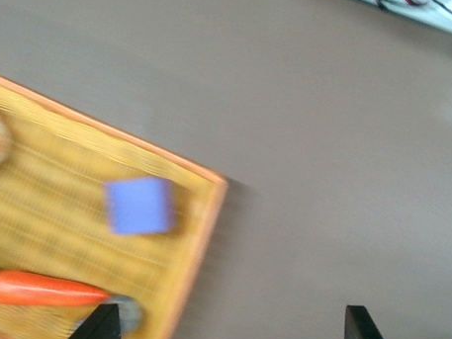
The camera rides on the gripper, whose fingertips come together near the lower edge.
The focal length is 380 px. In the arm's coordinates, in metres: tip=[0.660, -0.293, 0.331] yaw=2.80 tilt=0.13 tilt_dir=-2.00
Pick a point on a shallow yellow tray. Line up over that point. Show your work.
Shallow yellow tray: pixel (37, 213)
Where the gripper would land: (246, 242)
Error right in the image ~ -0.272 m
Error up in the image ~ 0.041 m
Image right, in the arm's axes = (cos(yaw), sin(yaw)) = (cos(2.80), sin(2.80)) = (-0.942, 0.335)
Image up, in the arm's axes = (-sin(yaw), cos(yaw)) = (-0.335, -0.942)
Move = error right * image right + error up * image up = -0.272 * (-0.942, 0.335) + 0.041 * (-0.335, -0.942) = (0.242, -0.130) m
Goal = tip + move = (0.660, -0.293) + (0.242, -0.130) = (0.902, -0.423) m
Distance to move = sqrt(0.242**2 + (-0.130)**2) = 0.275 m
Lined up already (within 0.02 m)? 0.275 >= 0.02, so no
